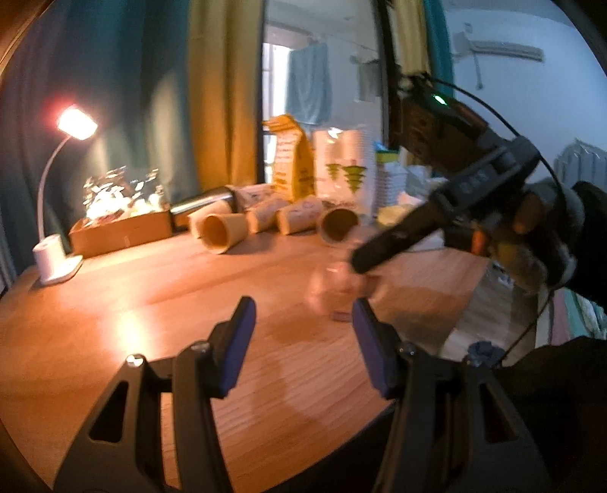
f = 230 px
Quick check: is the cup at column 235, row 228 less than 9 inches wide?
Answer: yep
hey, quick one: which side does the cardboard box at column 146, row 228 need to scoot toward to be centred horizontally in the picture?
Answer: right
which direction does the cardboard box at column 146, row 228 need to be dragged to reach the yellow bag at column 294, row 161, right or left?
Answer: right
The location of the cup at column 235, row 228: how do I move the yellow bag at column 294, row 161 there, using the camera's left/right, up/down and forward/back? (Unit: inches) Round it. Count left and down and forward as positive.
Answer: (+4, +7, -5)
